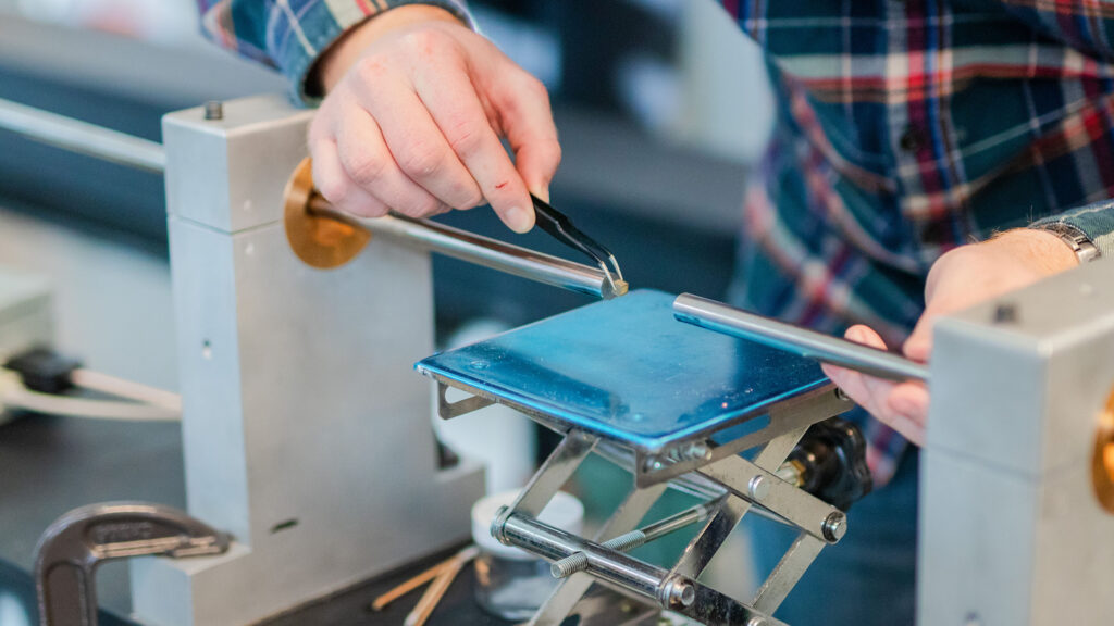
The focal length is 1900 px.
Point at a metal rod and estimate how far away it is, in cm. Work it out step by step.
Location: (483, 251)
Edge pixels: (310, 204), (627, 288)
Size in pixels = √((627 - 310)² + (288 - 204)²) = 328 px
Actual size ≈ 19.9 cm
Depth = focal length · actual size / size in pixels = 1900 · 19.9 / 328 = 115.3 cm
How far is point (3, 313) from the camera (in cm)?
153.6
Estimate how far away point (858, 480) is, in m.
1.08
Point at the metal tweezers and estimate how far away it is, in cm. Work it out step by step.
Location: (576, 238)
Edge pixels: (530, 198), (621, 277)
Size in pixels = √((621 - 530)² + (277 - 198)²) = 121 px
Actual size ≈ 7.1 cm
Depth = focal length · actual size / size in pixels = 1900 · 7.1 / 121 = 111.5 cm
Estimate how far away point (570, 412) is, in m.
0.97
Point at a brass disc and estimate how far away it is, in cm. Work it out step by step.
Location: (317, 226)
Edge pixels: (289, 177), (342, 264)
Size in pixels = √((342 - 289)² + (264 - 177)²) = 102 px
Actual size ≈ 6.6 cm
Depth = focal length · actual size / size in pixels = 1900 · 6.6 / 102 = 122.9 cm
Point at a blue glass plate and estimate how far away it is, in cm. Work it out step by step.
Location: (630, 373)
Edge pixels: (419, 363), (824, 384)
Size in pixels = √((824 - 419)² + (384 - 363)²) = 406 px
Actual size ≈ 21.9 cm
Depth = focal length · actual size / size in pixels = 1900 · 21.9 / 406 = 102.5 cm
